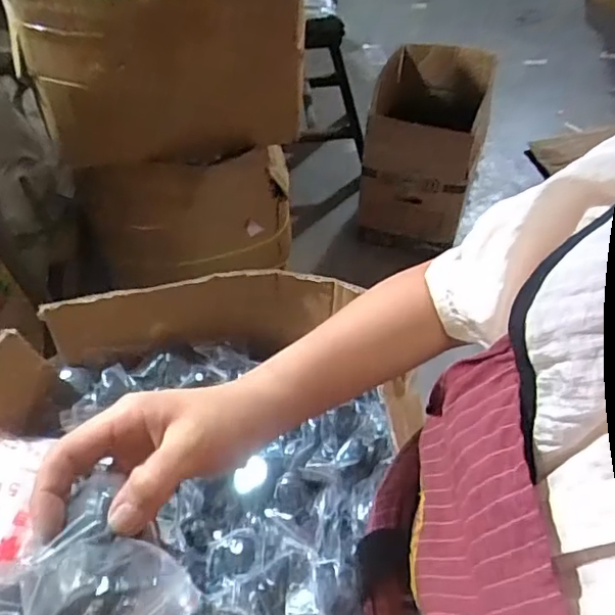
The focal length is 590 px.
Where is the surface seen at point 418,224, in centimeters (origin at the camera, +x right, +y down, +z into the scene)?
(32.2, -24.2, 172.0)

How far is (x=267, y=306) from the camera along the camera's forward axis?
84.4 cm

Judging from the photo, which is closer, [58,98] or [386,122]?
[58,98]

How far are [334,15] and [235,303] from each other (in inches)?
49.33

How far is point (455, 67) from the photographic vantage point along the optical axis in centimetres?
167.8

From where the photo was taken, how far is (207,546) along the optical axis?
0.75 metres

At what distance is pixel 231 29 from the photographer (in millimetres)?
1022

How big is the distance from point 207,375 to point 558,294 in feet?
2.10

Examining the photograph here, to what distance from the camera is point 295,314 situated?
0.86 m

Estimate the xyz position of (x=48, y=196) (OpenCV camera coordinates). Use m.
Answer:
(-0.688, -0.294, 1.573)

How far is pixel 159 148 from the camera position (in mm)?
1253

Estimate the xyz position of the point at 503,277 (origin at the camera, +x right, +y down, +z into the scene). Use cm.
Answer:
(12.3, -1.9, 37.2)

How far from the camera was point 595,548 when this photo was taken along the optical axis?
0.832ft

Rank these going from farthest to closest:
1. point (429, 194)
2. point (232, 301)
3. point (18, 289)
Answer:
point (429, 194)
point (18, 289)
point (232, 301)

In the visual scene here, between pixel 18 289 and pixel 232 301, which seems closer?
pixel 232 301

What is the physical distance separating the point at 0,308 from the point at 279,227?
722mm

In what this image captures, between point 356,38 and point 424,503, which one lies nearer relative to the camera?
point 424,503

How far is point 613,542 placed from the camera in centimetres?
24.8

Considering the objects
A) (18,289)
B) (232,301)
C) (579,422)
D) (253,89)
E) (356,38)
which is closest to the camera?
(579,422)

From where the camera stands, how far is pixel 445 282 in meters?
0.46

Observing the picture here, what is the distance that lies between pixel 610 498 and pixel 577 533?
22mm

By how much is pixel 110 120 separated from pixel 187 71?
0.690 ft

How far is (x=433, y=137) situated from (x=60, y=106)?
89.5 cm
